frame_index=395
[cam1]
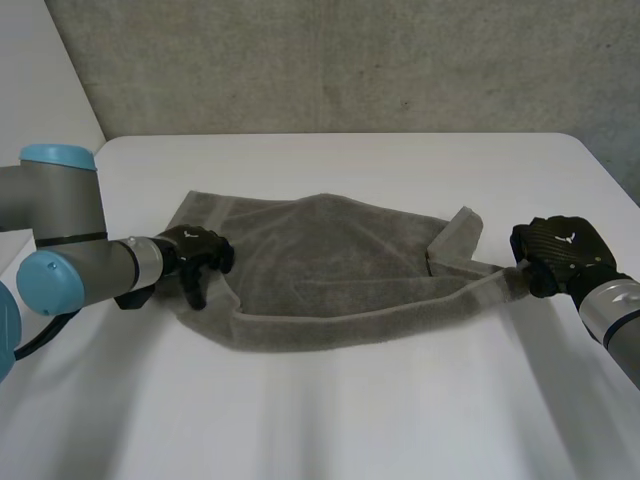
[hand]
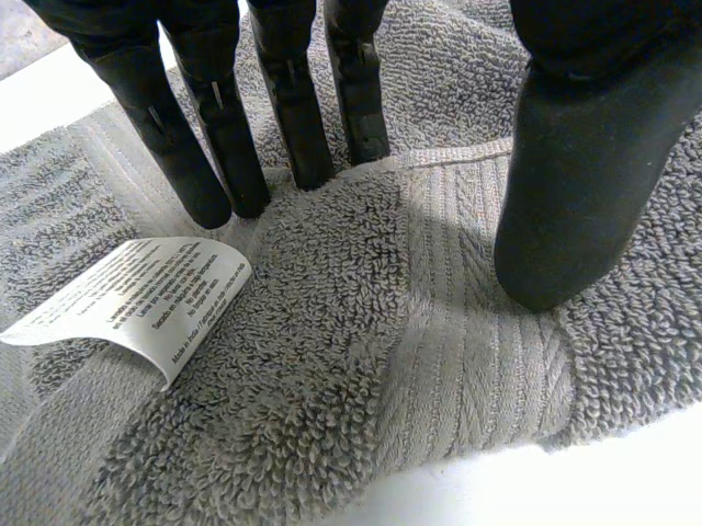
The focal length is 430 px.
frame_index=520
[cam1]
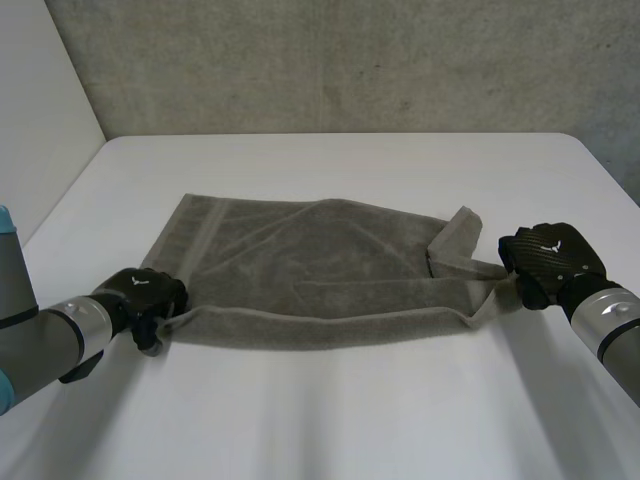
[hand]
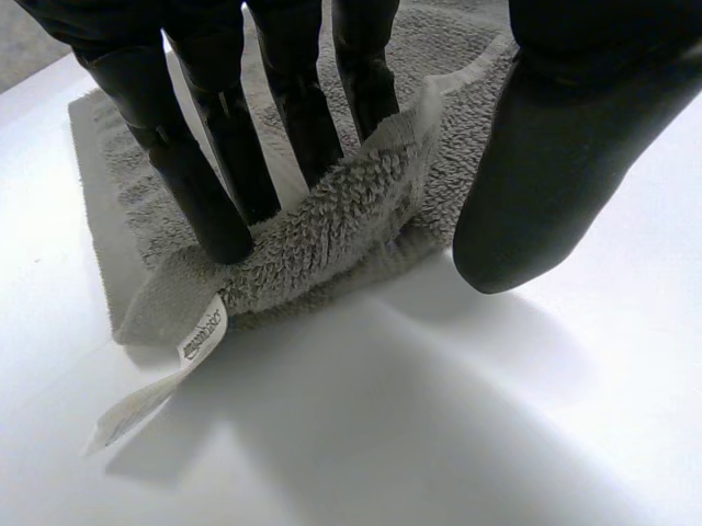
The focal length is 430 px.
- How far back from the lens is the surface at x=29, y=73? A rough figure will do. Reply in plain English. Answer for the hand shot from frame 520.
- The distance between the lens and the surface at x=29, y=73 is 0.53 meters.
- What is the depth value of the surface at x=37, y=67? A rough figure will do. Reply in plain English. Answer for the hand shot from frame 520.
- The camera sees the surface at x=37, y=67 at a depth of 0.53 meters.
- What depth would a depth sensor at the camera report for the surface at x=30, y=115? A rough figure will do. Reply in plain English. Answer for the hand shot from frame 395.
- The surface at x=30, y=115 lies at roughly 0.37 meters from the camera.
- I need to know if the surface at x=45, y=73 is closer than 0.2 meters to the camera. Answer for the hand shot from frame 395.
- no
